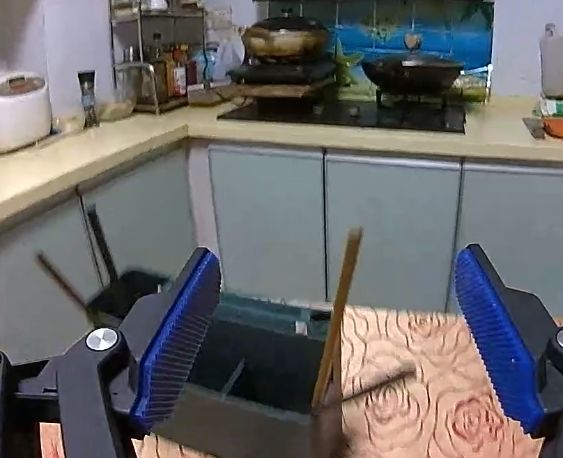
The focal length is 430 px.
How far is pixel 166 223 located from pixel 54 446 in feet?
3.051

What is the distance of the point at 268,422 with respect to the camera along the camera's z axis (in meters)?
0.307

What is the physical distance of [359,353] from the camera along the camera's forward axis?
0.509m

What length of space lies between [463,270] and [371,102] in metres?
1.394

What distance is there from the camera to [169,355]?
8.9 cm

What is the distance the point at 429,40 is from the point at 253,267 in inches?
39.74

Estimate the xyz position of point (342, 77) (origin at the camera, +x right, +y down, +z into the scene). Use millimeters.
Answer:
(230, -580, 1562)

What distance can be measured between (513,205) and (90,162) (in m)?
1.044

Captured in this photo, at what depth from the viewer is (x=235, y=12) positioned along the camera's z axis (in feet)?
5.270

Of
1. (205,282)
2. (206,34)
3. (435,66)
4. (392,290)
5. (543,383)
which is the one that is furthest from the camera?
(206,34)

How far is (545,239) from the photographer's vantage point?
3.231 ft

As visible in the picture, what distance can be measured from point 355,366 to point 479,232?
2.372 feet

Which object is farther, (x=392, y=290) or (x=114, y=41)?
(x=114, y=41)

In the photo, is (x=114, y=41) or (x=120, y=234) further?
(x=114, y=41)

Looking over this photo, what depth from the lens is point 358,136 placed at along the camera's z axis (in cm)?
107.5

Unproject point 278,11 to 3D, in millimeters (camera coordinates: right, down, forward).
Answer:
(-29, -846, 1534)

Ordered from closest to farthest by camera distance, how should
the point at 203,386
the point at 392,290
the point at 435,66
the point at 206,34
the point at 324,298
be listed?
1. the point at 203,386
2. the point at 435,66
3. the point at 392,290
4. the point at 324,298
5. the point at 206,34

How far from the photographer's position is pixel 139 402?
0.241 ft

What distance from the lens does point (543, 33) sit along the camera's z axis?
1.188 metres

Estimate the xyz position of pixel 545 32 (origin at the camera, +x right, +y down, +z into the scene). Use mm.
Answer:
(917, -659, 1173)

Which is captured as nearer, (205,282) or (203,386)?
(205,282)

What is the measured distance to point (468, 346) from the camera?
0.489 meters

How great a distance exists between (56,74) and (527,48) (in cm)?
161.5
